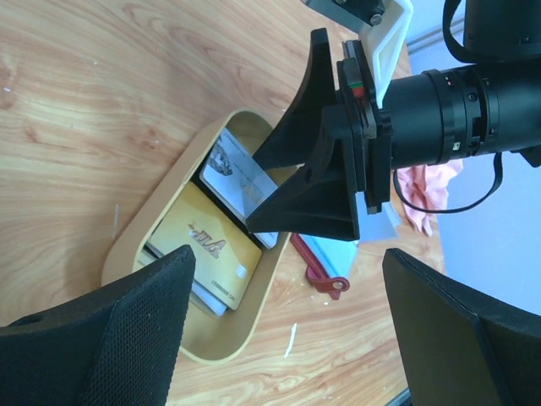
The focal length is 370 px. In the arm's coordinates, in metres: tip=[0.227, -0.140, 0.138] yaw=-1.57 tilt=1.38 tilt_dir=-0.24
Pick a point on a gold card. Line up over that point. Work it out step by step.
Gold card: at (195, 224)
Spot straight below the gripper: (123, 284)
Gap right in the image: about 0.032 m
Gap up in the image: about 0.044 m
Image right, in the arm's axes = (cos(yaw), sin(yaw)) = (cos(-1.57), sin(-1.57)) = (0.001, -1.000)
Image up, in the arm's axes = (-sin(yaw), cos(yaw)) = (1.000, 0.001)
Move = gap right * image right + gap up * image up = 0.032 * (0.001, -1.000) + 0.044 * (1.000, 0.001) = (0.044, -0.032) m
New position = tip + move = (0.227, -0.140) + (0.044, -0.032) = (0.271, -0.172) m
Length of the move = sqrt(0.044^2 + (-0.032)^2) = 0.054 m
Lined up before moving (within 0.02 m)? 0.054 >= 0.02, so no
